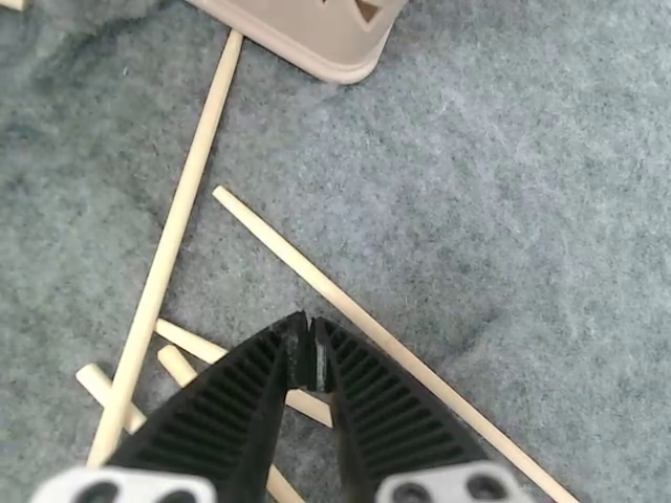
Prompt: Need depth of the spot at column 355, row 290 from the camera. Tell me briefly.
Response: The spot at column 355, row 290 sits about 16.6 cm away.

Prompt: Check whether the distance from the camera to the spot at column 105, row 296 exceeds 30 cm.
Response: no

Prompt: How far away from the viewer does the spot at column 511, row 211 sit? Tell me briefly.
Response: The camera is 19.6 cm from the spot at column 511, row 211.

